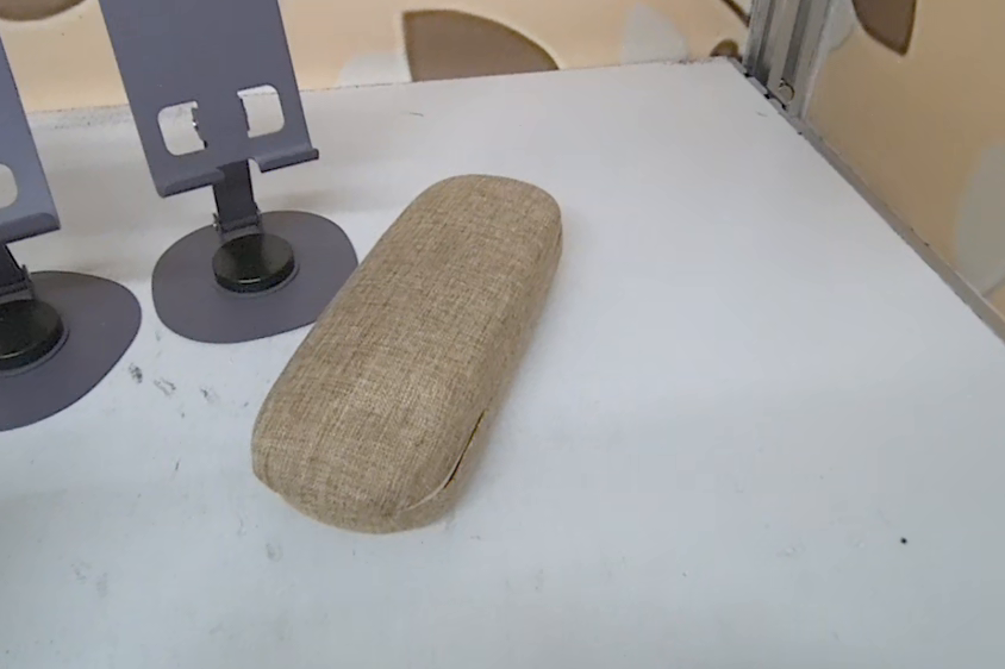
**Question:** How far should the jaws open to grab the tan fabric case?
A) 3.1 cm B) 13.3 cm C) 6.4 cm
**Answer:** C)

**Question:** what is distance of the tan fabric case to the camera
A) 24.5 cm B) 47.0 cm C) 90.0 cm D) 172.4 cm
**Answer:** A)

